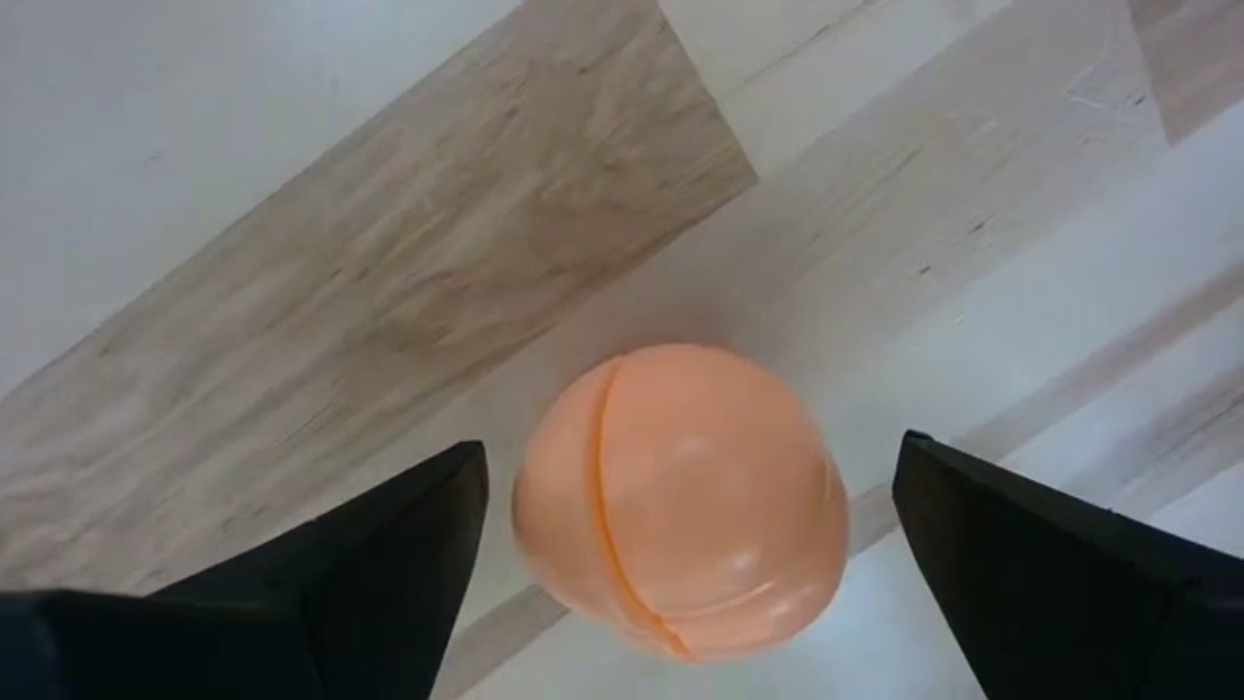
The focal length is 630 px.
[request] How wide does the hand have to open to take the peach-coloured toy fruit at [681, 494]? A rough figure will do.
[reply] Around 5 centimeters, I'd say.
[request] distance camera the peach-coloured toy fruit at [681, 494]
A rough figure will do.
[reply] It's roughly 9 centimeters from the lens.
